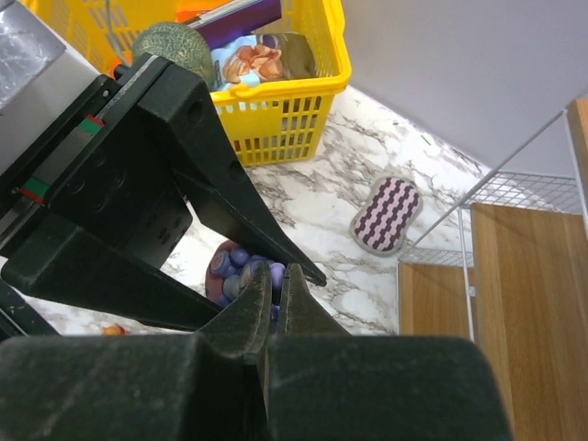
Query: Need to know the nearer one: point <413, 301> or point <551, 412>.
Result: Point <551, 412>.
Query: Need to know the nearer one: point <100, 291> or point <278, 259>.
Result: Point <100, 291>.
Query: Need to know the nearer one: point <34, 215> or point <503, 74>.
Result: Point <34, 215>.
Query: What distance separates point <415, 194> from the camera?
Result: Approx. 65.7 cm.
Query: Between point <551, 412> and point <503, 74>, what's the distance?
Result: Approx. 47.2 cm.
